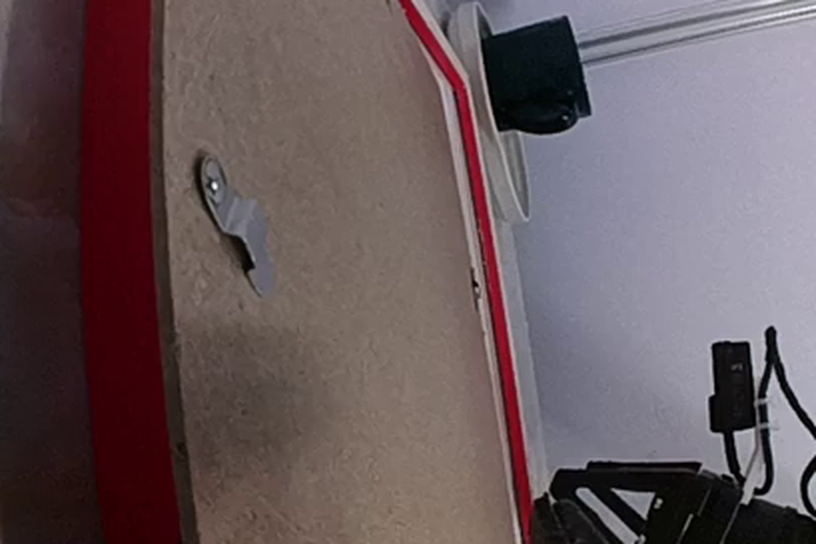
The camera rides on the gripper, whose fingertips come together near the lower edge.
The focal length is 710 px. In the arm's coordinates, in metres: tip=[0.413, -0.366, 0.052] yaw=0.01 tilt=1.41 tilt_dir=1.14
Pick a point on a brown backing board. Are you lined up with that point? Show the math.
Brown backing board: pixel (348, 521)
Spot straight below the gripper: (308, 541)
Error right in the picture ~ 0.019 m
Error up in the picture ~ 0.007 m
Picture right, in the arm's axes = (cos(yaw), sin(yaw)) = (cos(0.01), sin(0.01)) = (1.000, 0.010)
Picture up, in the arm's axes = (-sin(yaw), cos(yaw)) = (-0.010, 1.000)
Move = error right * picture right + error up * picture up = 0.019 * (1.000, 0.010) + 0.007 * (-0.010, 1.000) = (0.019, 0.007) m
Goal = tip + move = (0.413, -0.366) + (0.019, 0.007) = (0.432, -0.359) m
Distance to move = sqrt(0.019**2 + 0.007**2) = 0.02025 m
Lined up (within 0.02 m)? 0.02025 >= 0.02, so no
